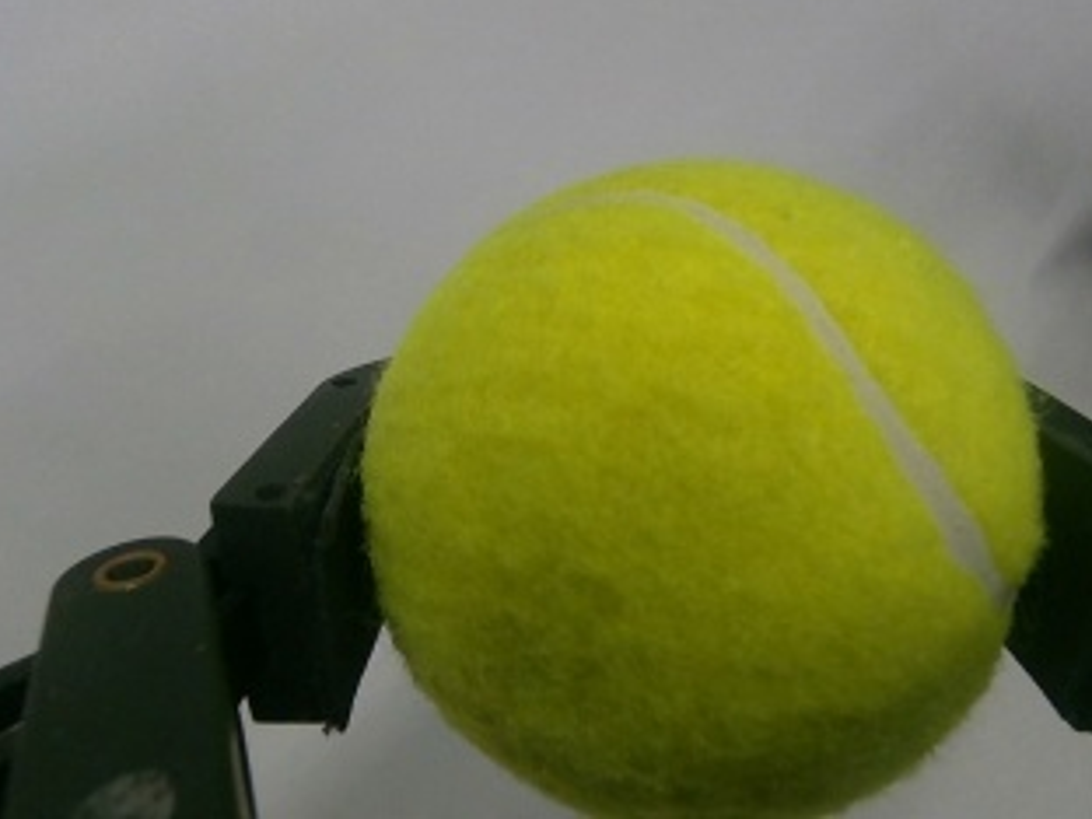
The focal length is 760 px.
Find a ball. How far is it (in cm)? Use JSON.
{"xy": [705, 470], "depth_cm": 4.5}
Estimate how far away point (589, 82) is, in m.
0.26
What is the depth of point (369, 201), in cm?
22.0
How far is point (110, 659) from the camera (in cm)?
5.7
